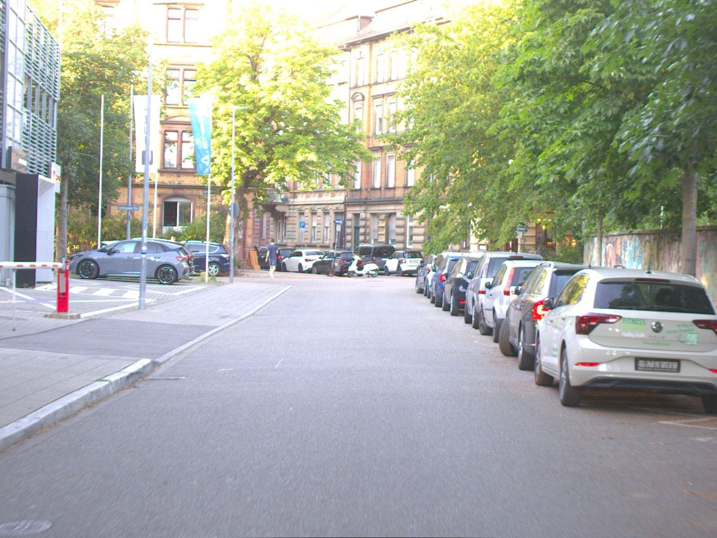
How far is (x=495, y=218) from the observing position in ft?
165

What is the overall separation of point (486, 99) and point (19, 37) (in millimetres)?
14468

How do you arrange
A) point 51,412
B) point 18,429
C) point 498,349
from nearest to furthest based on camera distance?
1. point 18,429
2. point 51,412
3. point 498,349

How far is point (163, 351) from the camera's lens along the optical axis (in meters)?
21.8

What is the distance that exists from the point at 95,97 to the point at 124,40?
514 inches

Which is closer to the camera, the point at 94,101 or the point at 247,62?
the point at 94,101

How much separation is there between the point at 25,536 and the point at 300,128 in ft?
218

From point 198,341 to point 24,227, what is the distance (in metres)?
20.2

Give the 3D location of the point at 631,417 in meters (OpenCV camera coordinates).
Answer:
(2.60, 1.40, 14.63)

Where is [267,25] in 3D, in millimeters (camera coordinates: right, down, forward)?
(-4494, -11915, 75553)

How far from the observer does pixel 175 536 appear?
26.0 ft

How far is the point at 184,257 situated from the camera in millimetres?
54872

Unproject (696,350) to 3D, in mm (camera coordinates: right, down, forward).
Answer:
(3352, 802, 15228)

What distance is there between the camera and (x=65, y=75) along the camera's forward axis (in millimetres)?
55333

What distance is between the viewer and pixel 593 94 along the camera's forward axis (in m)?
25.7

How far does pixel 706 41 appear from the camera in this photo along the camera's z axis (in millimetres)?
14712

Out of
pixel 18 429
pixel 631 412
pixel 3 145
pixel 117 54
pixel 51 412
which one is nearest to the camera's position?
pixel 18 429

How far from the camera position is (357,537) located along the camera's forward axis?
8011mm

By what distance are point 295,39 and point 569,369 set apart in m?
58.3

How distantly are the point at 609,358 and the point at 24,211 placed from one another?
30.2 meters

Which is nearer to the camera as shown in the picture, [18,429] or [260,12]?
[18,429]

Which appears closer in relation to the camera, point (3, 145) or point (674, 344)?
point (674, 344)

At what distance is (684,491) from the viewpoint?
32.8ft
